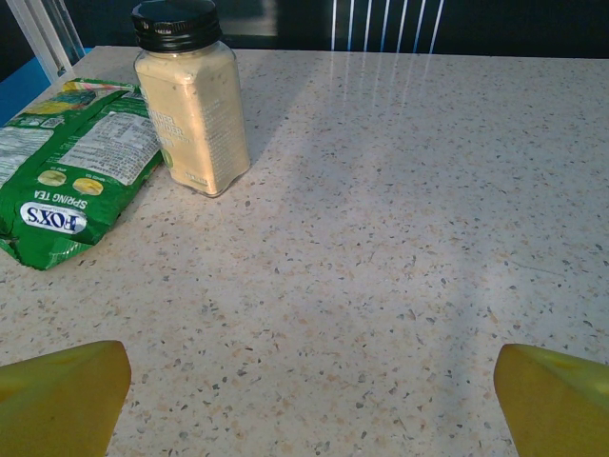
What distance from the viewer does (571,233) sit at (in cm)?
22.1

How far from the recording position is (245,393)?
16.1cm

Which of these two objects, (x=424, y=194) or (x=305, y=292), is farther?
(x=424, y=194)

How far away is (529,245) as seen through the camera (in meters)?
0.216

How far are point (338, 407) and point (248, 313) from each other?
62mm

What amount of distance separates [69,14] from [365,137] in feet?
1.283

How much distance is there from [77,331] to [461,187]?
0.243 metres

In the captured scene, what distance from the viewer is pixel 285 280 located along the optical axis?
0.201 m

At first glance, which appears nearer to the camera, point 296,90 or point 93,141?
point 93,141

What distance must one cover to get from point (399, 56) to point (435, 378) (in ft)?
1.127

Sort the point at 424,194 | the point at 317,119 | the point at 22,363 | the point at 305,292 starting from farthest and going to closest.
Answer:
the point at 317,119
the point at 424,194
the point at 305,292
the point at 22,363

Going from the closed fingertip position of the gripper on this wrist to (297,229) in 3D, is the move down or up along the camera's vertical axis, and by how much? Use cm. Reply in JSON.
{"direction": "up", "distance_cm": 3.3}

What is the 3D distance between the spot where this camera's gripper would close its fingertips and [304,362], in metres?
0.082

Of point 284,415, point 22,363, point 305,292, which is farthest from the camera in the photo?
point 305,292

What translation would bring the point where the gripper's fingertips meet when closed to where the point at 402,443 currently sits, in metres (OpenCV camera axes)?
(0.038, 0.052, 0.054)

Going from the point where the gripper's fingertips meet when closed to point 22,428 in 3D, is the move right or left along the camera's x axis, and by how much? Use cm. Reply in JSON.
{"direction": "left", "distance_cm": 4.9}

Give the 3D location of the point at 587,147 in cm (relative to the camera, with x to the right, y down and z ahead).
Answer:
(21.7, -6.2, 28.1)

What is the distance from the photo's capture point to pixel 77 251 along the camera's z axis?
20.7 centimetres

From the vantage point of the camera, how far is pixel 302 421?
0.503ft

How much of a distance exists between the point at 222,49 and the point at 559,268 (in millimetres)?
221

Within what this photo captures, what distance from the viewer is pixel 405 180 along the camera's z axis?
0.841ft

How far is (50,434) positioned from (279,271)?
0.466 feet

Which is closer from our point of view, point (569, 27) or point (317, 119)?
point (317, 119)

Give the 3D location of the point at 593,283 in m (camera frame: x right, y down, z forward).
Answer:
(0.156, 0.030, 0.197)

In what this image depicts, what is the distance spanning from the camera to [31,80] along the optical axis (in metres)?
0.414

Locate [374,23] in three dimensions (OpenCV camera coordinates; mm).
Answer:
(77, -224, 403)

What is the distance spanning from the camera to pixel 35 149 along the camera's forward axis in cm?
24.6
